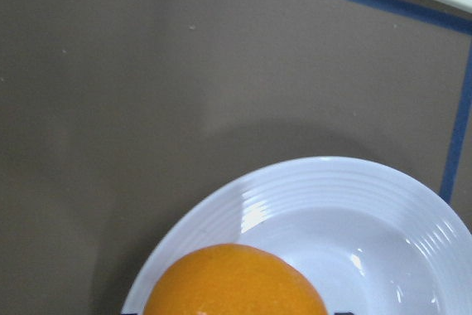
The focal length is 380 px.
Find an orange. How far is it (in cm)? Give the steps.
Position in the image: (229, 278)
Edge pixels: (160, 279), (305, 279)
Size in pixels = 305 - 160 = 145 px
True size ≈ 5.4 cm
Depth = focal length · true size / size in pixels = 380 · 5.4 / 145 = 14.2 cm
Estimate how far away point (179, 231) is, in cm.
19.1
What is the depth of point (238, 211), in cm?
19.8
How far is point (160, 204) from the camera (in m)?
0.224
